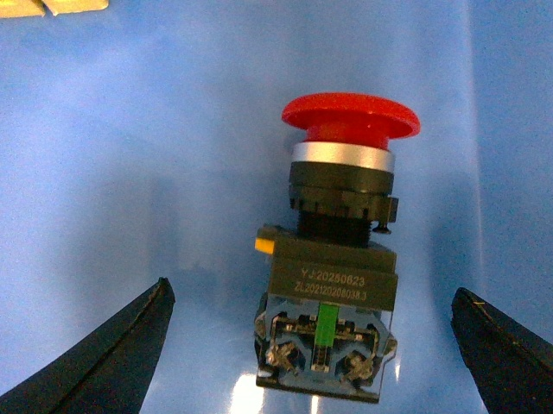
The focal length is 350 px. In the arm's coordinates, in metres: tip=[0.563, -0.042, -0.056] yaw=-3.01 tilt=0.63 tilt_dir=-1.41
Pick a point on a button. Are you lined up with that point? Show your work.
Button: pixel (333, 260)
Spot straight below the gripper: (306, 284)
Offset right in the picture ~ 0.005 m
Offset up in the picture ~ 0.008 m
Picture right, in the arm's axes = (cos(yaw), sin(yaw)) = (cos(-3.01), sin(-3.01)) = (-0.991, -0.131)
Picture up, in the arm's axes = (-sin(yaw), cos(yaw)) = (0.131, -0.991)
Move = offset right * picture right + offset up * picture up = 0.005 * (-0.991, -0.131) + 0.008 * (0.131, -0.991) = (-0.004, -0.009) m
Target = tip + move = (0.563, -0.042) + (-0.004, -0.009) = (0.559, -0.051) m
Length of the move = sqrt((-0.004)**2 + (-0.009)**2) = 0.010 m
Lined up (within 0.02 m)? 0.010 < 0.02, so yes
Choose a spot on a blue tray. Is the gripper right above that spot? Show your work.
Blue tray: pixel (130, 172)
Spot straight below the gripper: (306, 284)
Offset right in the picture ~ -0.062 m
Offset up in the picture ~ 0.036 m
Picture right, in the arm's axes = (cos(yaw), sin(yaw)) = (cos(-3.01), sin(-3.01)) = (-0.991, -0.131)
Picture up, in the arm's axes = (-sin(yaw), cos(yaw)) = (0.131, -0.991)
Move = offset right * picture right + offset up * picture up = -0.062 * (-0.991, -0.131) + 0.036 * (0.131, -0.991) = (0.066, -0.028) m
Target = tip + move = (0.563, -0.042) + (0.066, -0.028) = (0.629, -0.070) m
Length of the move = sqrt(0.066**2 + (-0.028)**2) = 0.072 m
Lined up (within 0.02 m)? 0.072 >= 0.02, so no
